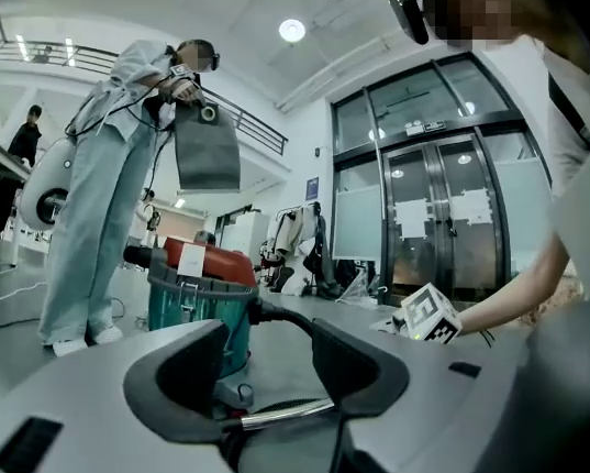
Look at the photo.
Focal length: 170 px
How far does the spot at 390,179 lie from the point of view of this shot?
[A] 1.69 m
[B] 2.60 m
B
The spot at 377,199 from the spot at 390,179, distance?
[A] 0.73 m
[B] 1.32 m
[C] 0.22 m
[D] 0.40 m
D
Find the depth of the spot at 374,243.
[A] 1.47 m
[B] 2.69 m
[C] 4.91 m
B
